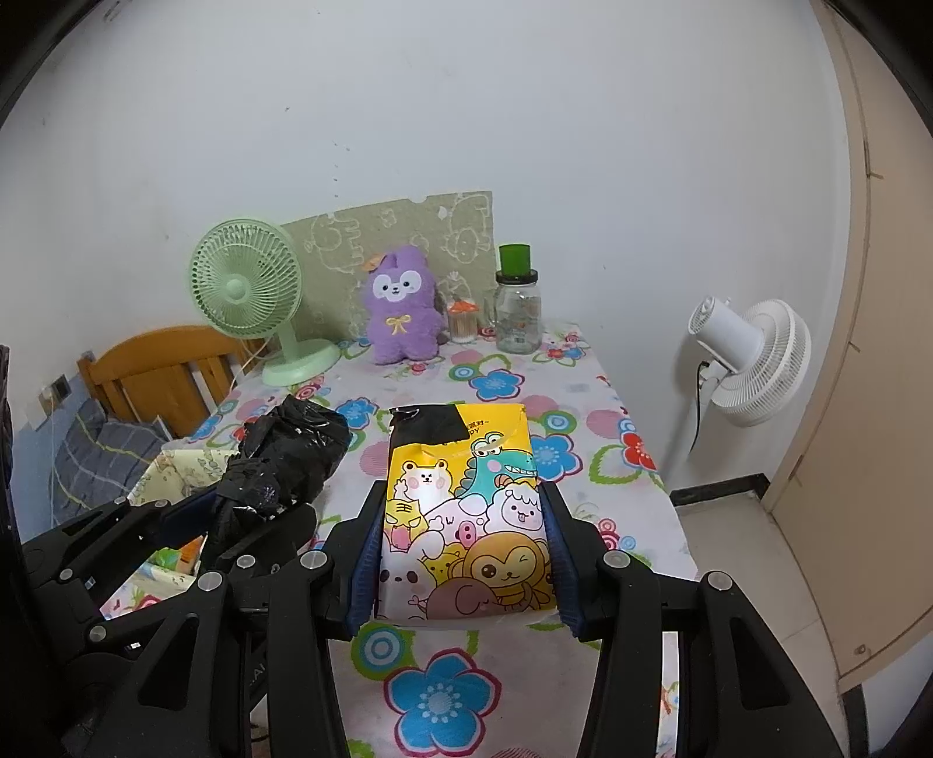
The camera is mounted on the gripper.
Prompt: After a quarter turn clockwise, is the green desk fan above or below the purple plush toy?
Response: Above

Prompt: Would it be incorrect to say the yellow cartoon-animal tissue pack sits farther from the lens than the green desk fan?
Response: Yes

Prompt: In this photo, which way should my eyes move to go from the green desk fan to the yellow cartoon-animal tissue pack, right or left?
Response: Right

Prompt: If the photo were rotated 90 degrees clockwise, which would be further right: the yellow cartoon-animal tissue pack or the green lid?
Response: The green lid

Prompt: Dragging both straight at the camera, does the yellow cartoon-animal tissue pack reach it after the green desk fan?
Response: No

